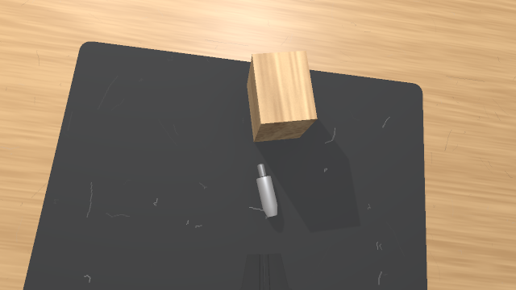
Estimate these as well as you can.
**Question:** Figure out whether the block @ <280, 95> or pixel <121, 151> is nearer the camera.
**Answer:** the block @ <280, 95>

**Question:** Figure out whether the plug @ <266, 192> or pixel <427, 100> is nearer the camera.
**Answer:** the plug @ <266, 192>

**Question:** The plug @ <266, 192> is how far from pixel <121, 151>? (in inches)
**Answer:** 4.8 inches

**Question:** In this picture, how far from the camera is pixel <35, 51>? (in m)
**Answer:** 0.270 meters

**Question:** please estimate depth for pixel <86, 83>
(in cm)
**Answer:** 26.8 centimeters

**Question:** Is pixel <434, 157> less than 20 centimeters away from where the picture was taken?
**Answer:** no

